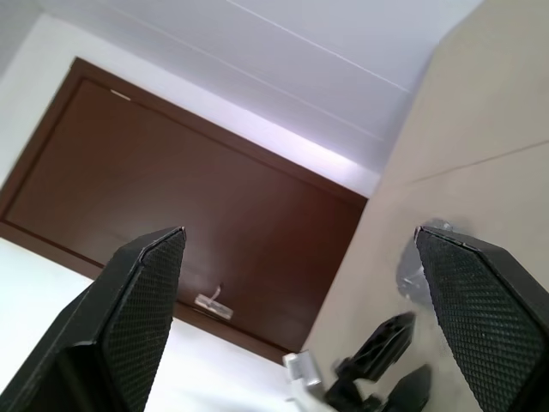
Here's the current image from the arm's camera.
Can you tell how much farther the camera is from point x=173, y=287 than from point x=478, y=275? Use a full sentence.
With point x=478, y=275 set to zero depth, point x=173, y=287 sits at 2.1 centimeters.
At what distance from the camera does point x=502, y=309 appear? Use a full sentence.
In camera coordinates, point x=502, y=309 has a depth of 6.7 centimeters.
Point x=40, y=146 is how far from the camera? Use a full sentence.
In camera coordinates, point x=40, y=146 has a depth of 120.4 centimeters.
